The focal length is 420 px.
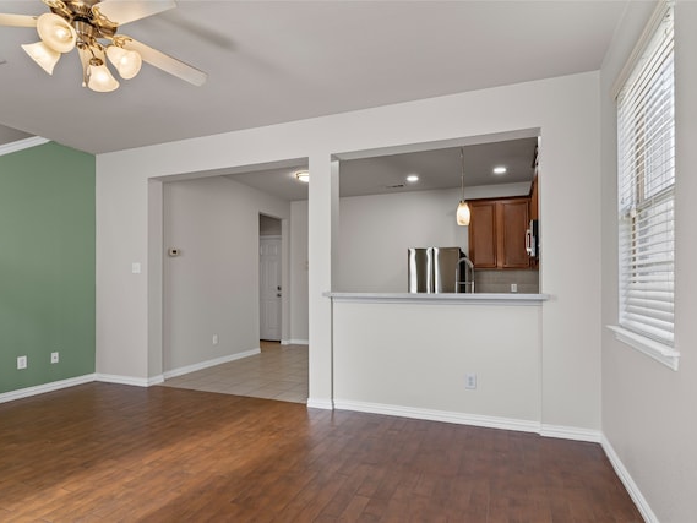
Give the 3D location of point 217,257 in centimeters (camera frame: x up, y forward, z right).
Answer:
(5, 580, -180)

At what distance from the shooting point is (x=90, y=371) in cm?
482

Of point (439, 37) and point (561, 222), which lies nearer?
point (439, 37)

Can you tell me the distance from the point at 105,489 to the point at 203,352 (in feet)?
10.6

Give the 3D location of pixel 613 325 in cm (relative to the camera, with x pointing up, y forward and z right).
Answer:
(-38, 249, 160)

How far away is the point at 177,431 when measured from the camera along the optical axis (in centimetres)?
318

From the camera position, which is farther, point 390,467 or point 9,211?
point 9,211

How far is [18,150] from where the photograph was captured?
165 inches

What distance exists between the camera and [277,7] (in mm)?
2210

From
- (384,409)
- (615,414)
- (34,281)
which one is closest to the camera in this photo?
(615,414)

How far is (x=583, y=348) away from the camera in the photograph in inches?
113

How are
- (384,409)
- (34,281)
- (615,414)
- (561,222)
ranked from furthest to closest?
1. (34,281)
2. (384,409)
3. (561,222)
4. (615,414)

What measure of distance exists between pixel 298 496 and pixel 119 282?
360cm

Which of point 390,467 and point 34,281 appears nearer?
point 390,467

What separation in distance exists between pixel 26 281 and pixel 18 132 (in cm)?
144

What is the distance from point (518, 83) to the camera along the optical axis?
306 centimetres

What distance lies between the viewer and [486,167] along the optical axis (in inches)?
206

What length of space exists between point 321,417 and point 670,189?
2.83 m

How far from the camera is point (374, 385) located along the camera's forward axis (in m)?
3.58

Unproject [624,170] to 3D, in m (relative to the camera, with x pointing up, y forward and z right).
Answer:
(0.52, 2.35, 1.57)

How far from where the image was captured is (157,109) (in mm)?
3545

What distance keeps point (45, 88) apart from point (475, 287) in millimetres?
5293

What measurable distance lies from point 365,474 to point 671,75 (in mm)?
2480
